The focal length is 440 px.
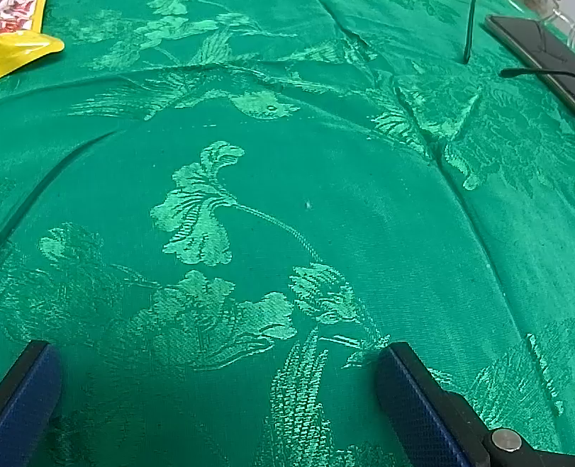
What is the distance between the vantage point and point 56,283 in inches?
4.82

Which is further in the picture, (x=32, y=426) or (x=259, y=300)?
(x=259, y=300)

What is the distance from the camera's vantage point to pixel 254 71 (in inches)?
7.93

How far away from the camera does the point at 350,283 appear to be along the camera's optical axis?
13.6 cm

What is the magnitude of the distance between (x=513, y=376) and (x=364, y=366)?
52mm

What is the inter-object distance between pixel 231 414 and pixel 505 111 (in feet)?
0.663

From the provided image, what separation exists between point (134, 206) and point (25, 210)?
0.042 meters

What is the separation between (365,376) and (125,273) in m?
0.078

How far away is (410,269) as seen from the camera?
0.142m

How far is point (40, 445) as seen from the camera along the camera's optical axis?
0.305 ft

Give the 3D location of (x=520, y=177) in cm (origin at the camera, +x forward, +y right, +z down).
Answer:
(17.9, 10.7, -2.5)

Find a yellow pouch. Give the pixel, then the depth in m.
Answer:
(8, 34), 0.183 m

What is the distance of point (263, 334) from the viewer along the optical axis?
4.84 inches

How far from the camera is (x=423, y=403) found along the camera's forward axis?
0.089 meters

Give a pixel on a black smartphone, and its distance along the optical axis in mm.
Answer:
(531, 44), 258 mm

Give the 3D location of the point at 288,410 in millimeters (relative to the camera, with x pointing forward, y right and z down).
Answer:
(110, 2, 47)

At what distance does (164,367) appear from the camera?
113mm

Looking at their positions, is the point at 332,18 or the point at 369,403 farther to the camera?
the point at 332,18

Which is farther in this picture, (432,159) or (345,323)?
(432,159)
